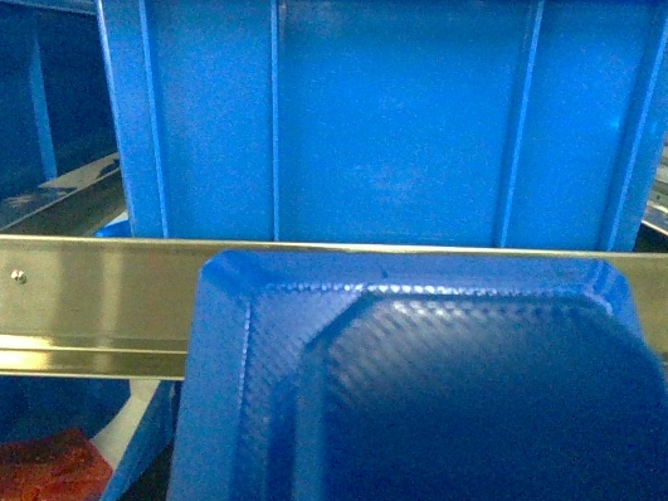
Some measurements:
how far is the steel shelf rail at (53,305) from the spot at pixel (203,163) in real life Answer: 130 millimeters
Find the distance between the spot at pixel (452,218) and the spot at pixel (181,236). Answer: 162 millimeters
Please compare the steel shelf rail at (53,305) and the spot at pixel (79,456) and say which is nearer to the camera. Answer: The steel shelf rail at (53,305)
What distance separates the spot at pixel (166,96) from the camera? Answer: 278 millimeters
